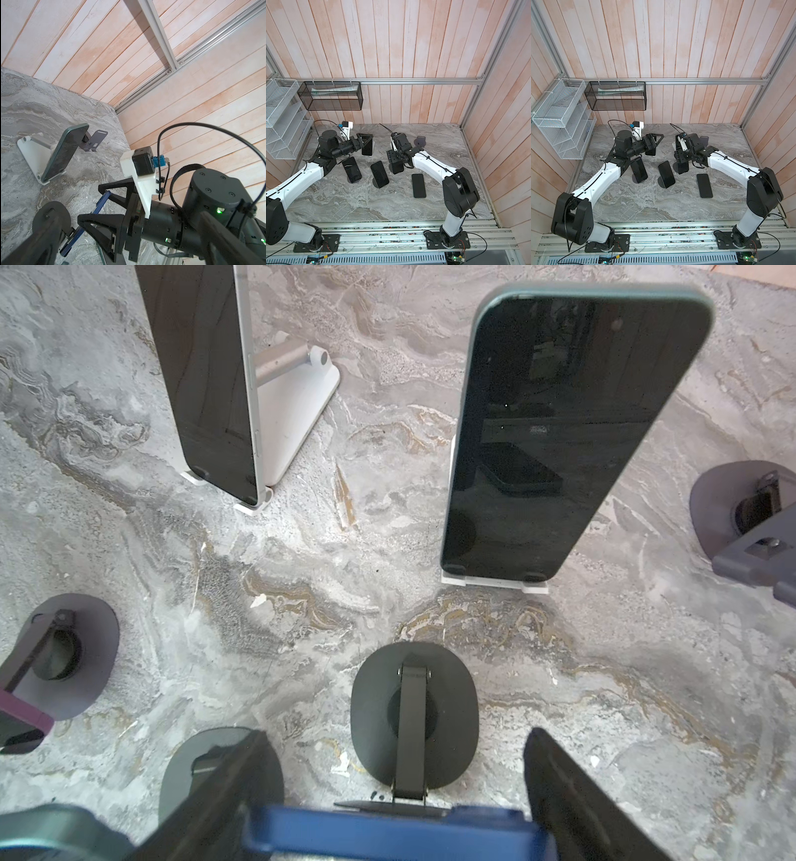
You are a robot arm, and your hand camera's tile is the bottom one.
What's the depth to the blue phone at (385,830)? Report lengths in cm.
7.4 cm from the camera.
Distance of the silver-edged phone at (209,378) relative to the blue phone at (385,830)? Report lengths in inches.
About 8.8 in apart.
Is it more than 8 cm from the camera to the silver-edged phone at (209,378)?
Yes.
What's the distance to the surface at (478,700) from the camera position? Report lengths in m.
It's about 0.218 m away.
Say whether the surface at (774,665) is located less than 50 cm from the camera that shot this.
Yes.
